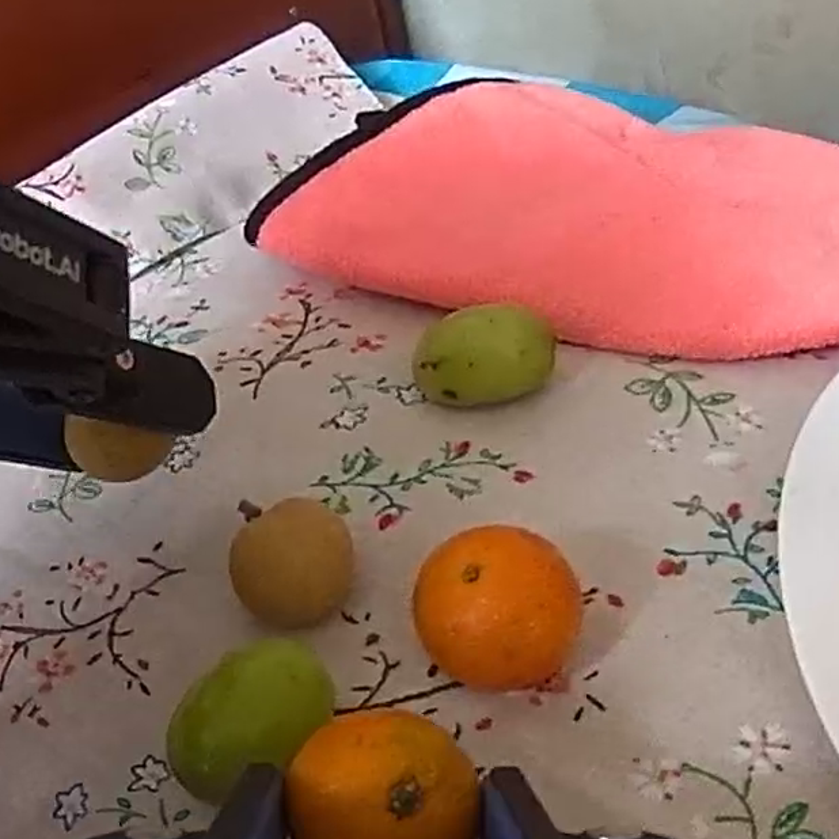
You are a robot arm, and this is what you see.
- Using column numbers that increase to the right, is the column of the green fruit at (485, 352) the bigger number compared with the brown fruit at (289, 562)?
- Yes.
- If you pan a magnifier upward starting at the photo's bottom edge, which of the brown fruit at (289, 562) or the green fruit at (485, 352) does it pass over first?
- The brown fruit.
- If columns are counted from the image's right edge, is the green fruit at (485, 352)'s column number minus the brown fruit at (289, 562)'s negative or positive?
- Negative.
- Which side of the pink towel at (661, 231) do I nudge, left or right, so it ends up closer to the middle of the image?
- Right.
